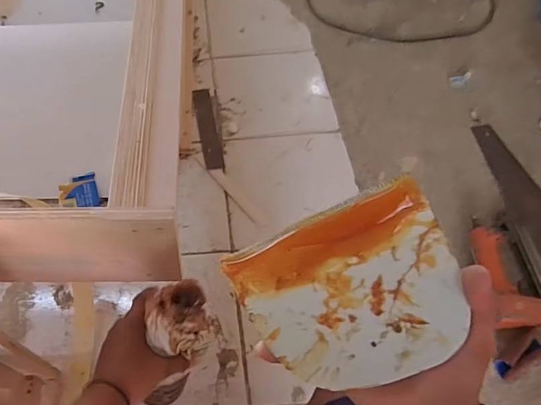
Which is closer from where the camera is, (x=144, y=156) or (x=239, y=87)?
(x=144, y=156)

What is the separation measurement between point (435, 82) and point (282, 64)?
0.409 metres

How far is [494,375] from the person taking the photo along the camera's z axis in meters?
0.886

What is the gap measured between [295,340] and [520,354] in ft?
2.370

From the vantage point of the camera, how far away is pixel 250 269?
344mm

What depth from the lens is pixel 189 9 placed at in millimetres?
1365

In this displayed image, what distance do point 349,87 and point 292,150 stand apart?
11.48 inches

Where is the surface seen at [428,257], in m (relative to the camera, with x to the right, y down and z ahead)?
(0.098, 0.034, 0.311)

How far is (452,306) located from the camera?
310 millimetres

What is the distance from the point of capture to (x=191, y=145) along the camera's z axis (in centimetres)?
108.4

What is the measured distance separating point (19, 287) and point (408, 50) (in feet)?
3.998

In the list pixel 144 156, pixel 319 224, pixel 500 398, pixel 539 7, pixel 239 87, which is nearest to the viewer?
pixel 319 224

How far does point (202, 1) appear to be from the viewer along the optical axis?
1.392m

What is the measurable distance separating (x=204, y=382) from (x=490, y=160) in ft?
2.701

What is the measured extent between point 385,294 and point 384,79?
3.536 ft

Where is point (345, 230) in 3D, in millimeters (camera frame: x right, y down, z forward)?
(49, 19, 322)

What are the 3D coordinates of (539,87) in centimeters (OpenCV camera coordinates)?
(67.3, -29.9, 127.5)

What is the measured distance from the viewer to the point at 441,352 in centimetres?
31.7

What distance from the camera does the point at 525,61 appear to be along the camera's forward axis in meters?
1.340

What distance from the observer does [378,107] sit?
1.233 m

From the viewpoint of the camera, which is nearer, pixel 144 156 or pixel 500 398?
pixel 144 156

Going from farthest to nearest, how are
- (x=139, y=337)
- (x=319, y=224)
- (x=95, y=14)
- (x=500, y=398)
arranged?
(x=95, y=14), (x=500, y=398), (x=139, y=337), (x=319, y=224)

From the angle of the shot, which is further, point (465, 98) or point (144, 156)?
point (465, 98)
